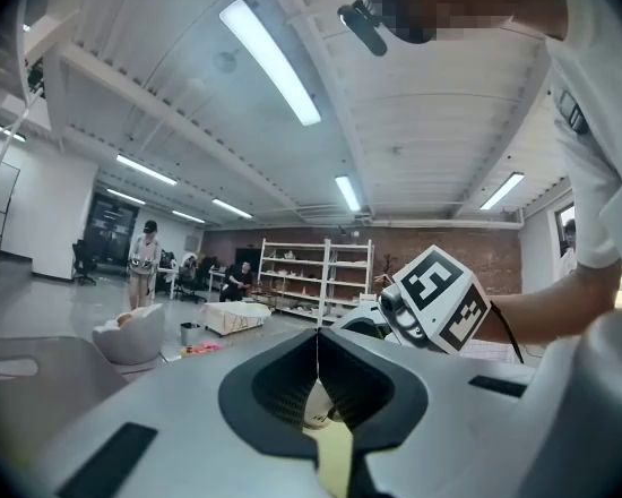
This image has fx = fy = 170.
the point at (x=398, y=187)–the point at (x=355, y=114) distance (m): 1.91
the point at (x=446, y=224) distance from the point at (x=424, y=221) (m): 0.58
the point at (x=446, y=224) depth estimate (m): 3.53
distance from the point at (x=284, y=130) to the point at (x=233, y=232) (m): 4.61
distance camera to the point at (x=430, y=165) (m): 2.24
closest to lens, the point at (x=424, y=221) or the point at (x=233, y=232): point at (x=424, y=221)
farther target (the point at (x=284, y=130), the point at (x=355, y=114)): point at (x=284, y=130)
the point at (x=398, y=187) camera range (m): 3.08
